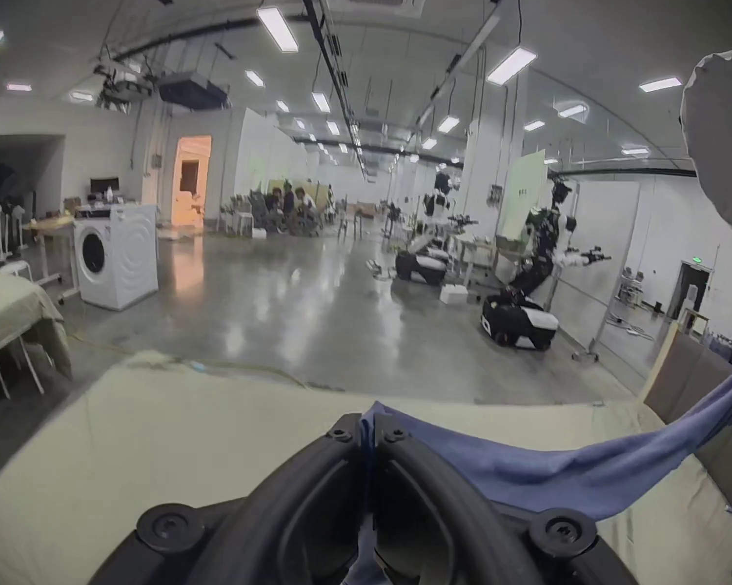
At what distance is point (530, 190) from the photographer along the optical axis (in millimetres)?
3093

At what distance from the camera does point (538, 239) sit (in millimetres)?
2145

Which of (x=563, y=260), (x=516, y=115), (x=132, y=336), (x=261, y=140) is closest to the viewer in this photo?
(x=132, y=336)

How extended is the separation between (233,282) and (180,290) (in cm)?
60.7

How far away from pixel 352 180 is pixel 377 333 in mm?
6128

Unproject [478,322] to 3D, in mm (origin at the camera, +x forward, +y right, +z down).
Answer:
(2735, 1176, 311)

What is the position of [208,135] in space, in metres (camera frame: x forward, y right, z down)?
(5.524, -3.966, -3.977)

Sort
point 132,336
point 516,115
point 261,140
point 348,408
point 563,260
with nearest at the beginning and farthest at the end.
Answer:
point 348,408, point 132,336, point 563,260, point 516,115, point 261,140

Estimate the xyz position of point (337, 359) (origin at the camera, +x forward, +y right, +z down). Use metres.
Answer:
(1.749, -0.185, 0.430)

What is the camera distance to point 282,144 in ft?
22.459

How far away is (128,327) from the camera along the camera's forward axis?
1514 millimetres

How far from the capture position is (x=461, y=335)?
2.375 m

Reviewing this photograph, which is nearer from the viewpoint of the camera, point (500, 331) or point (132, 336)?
point (132, 336)

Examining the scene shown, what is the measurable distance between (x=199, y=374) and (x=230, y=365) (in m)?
0.876

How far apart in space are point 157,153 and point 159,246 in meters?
3.648

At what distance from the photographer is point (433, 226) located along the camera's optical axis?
11.869 ft

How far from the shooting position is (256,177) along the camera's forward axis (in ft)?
21.900

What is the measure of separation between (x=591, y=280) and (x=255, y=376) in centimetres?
313.5

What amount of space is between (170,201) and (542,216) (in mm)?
7826

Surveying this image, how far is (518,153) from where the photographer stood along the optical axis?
4963mm

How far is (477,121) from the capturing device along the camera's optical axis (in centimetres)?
504.5

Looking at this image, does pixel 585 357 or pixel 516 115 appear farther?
pixel 516 115

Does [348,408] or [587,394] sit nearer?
[348,408]
